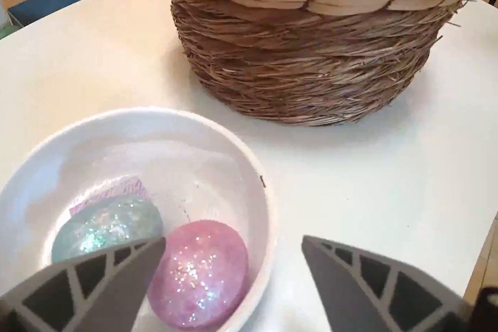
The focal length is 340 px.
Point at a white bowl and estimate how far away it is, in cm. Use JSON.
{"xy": [197, 171], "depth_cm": 19.9}
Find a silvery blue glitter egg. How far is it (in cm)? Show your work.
Location: (108, 223)
Edge pixels: (55, 237), (158, 211)
Apparent size = sqrt((158 - 55)**2 + (237 - 211)**2) = 106 px
True size ~ 4.7 cm
Depth = focal length * true size / apparent size = 340 * 4.7 / 106 = 15.1 cm
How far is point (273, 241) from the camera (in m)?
0.14
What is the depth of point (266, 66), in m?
0.21
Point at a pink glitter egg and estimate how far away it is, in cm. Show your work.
Location: (200, 281)
Edge pixels: (184, 329), (220, 222)
Apparent size = sqrt((220 - 184)**2 + (329 - 222)**2) = 113 px
True size ~ 4.4 cm
Depth = focal length * true size / apparent size = 340 * 4.4 / 113 = 13.2 cm
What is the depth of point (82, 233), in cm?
14.2
